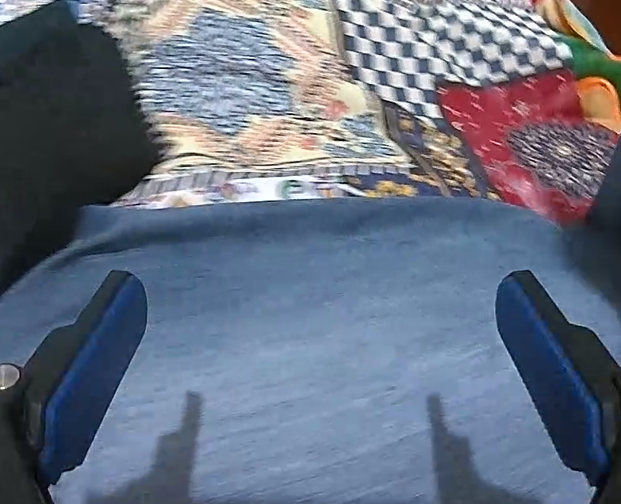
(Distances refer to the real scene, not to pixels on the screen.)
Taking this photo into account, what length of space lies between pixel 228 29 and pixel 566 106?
33.2cm

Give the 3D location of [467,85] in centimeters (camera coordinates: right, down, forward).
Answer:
(15.0, -15.3, 42.5)

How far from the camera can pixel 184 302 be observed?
0.707 feet

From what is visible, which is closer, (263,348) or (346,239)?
(263,348)

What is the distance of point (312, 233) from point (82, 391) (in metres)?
0.175

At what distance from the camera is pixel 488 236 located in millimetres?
260

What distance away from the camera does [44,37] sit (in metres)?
0.391

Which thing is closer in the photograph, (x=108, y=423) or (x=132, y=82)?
(x=108, y=423)

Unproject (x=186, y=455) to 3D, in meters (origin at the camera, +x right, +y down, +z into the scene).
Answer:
(-0.049, 0.084, 0.181)

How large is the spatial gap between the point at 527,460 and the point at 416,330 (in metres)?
0.081

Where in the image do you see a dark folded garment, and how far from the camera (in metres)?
(26,143), 0.308 metres

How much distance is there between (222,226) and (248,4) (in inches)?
9.30

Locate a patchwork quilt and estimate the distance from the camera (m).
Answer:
[288, 17], 0.367 m

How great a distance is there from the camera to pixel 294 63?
341 millimetres

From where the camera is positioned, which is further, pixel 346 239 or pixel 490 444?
pixel 346 239

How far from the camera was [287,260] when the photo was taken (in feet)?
0.769

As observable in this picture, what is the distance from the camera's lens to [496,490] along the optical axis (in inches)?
6.79

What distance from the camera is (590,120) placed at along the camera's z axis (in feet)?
1.353

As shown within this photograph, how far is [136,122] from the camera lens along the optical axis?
278mm
